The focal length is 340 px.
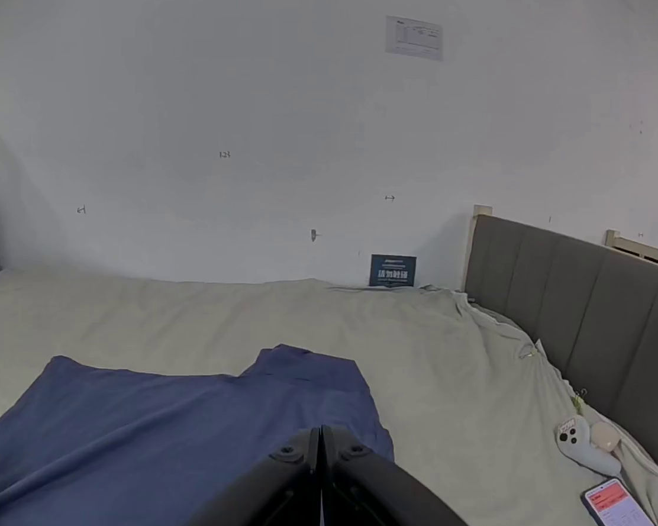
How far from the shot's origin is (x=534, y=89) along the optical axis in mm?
1145

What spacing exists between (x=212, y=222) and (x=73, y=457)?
97.9cm

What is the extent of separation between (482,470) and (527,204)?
1203mm

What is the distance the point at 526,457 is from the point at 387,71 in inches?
48.91

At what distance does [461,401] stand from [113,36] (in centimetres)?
169.1

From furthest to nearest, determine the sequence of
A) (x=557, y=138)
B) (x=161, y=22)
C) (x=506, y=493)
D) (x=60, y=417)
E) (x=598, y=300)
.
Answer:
(x=557, y=138) > (x=161, y=22) > (x=598, y=300) > (x=60, y=417) > (x=506, y=493)

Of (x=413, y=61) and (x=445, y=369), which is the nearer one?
(x=445, y=369)

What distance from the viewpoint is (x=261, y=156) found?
3.830 feet

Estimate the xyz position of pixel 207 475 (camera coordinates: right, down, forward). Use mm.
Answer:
(-163, 280, 368)

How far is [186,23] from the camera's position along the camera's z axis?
1.013 meters

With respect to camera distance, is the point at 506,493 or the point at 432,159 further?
the point at 432,159

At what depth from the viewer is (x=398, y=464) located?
414mm

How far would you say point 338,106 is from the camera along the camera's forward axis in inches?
44.90

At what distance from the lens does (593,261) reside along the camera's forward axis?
21.97 inches

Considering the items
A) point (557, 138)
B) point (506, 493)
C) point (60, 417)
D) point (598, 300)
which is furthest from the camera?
point (557, 138)

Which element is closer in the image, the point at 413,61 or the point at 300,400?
the point at 300,400

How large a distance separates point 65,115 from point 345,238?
131.3cm

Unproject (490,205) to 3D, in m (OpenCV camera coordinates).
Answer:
(0.656, -0.242, 1.256)

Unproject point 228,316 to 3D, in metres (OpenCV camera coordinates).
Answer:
(-0.273, 0.143, 0.878)

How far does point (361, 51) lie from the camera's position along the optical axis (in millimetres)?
1093

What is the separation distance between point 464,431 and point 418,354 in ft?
0.845

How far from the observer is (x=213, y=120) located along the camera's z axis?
112.3 centimetres

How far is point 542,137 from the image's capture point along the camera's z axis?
3.924 feet
